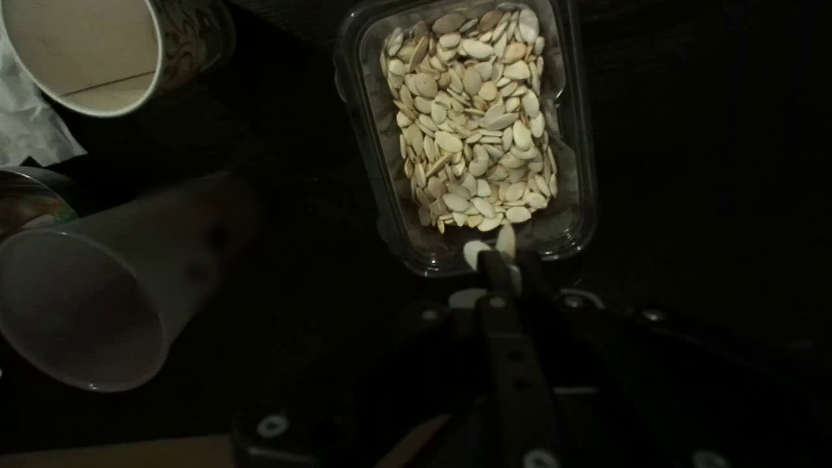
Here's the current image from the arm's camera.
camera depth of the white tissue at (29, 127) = 0.385 m
